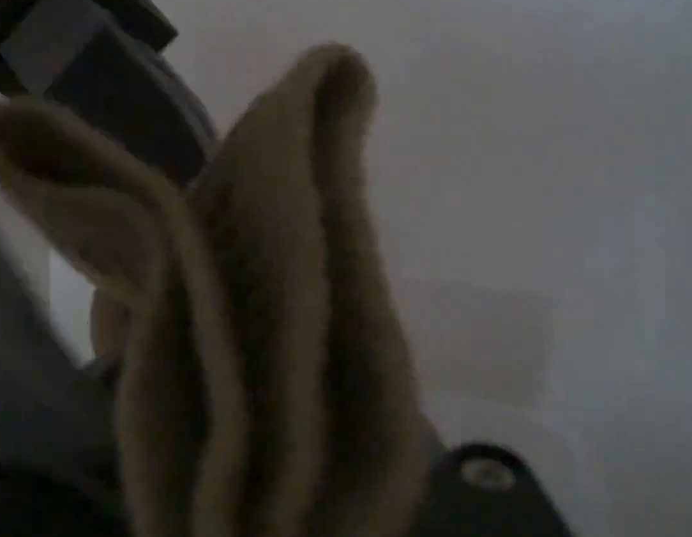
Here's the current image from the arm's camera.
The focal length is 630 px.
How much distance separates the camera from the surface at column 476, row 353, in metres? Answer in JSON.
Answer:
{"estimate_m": 0.502}
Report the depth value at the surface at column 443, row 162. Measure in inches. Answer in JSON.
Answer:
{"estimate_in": 18.8}
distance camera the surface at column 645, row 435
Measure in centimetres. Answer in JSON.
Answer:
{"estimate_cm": 47.4}
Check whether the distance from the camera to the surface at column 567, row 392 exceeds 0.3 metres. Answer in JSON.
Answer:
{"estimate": true}
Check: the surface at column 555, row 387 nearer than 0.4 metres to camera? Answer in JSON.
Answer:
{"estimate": false}
